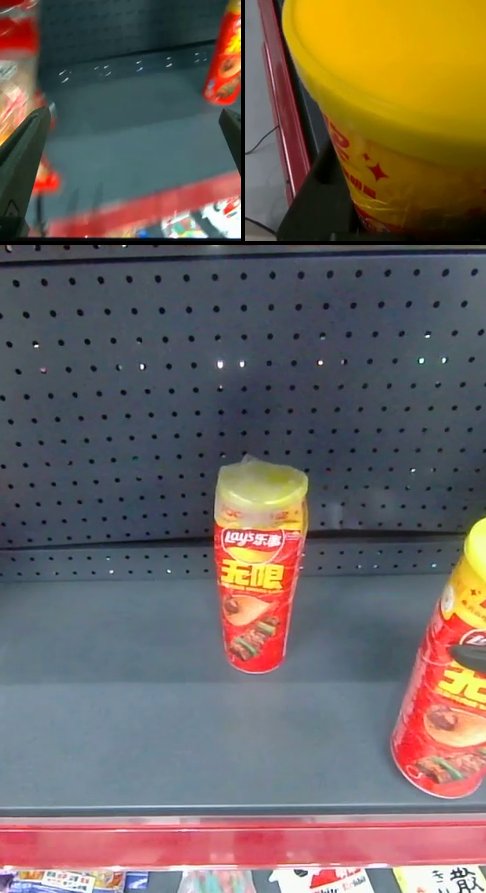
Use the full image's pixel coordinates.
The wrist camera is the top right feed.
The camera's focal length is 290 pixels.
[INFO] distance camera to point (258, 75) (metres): 1.41
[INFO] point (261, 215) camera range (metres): 1.10
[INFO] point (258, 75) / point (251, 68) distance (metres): 0.06
